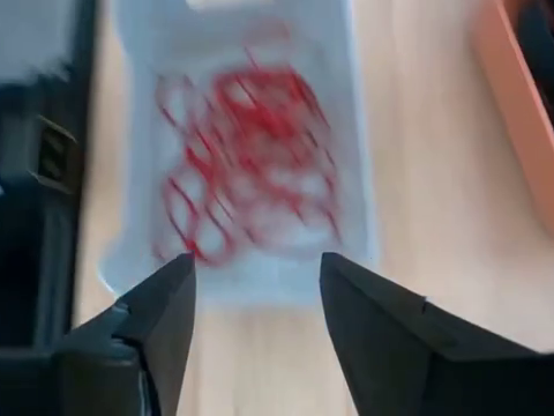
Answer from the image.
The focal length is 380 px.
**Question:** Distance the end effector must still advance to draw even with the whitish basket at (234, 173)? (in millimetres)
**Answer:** Approximately 164 millimeters.

